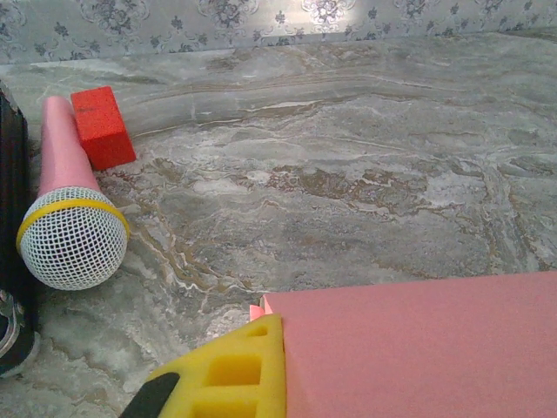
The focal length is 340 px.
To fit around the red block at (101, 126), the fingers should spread 3.0 centimeters.
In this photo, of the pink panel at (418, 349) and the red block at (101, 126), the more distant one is the red block.
